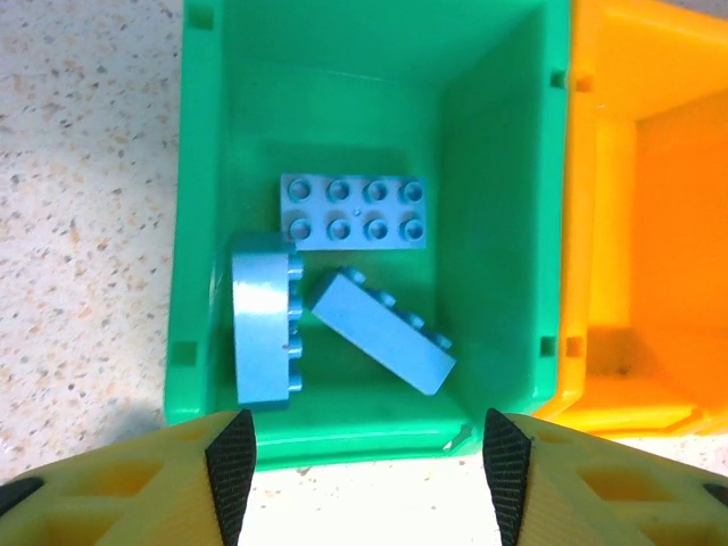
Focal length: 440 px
between the blue brick at (266, 262) and the blue lego at (362, 313) which is further from camera
[A] the blue brick [B] the blue lego
Answer: B
Quick check: width of the blue brick at (266, 262)?
[A] 2.2 centimetres [B] 9.5 centimetres [C] 19.8 centimetres [D] 4.6 centimetres
Answer: A
What distance is the green container at (444, 91) from the camera at?
[A] 13.9 centimetres [B] 21.0 centimetres [C] 31.7 centimetres [D] 9.2 centimetres
Answer: B
How long does the blue brick at (266, 262) measure from end to end?
[A] 2.9 centimetres [B] 13.0 centimetres [C] 6.2 centimetres
Answer: C
